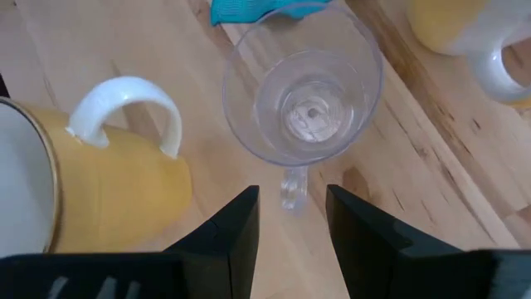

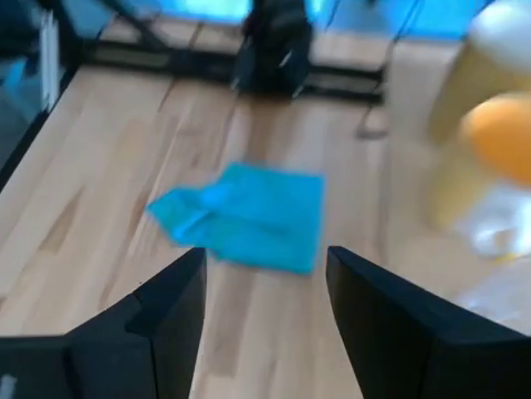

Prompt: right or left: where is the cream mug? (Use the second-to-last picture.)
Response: left

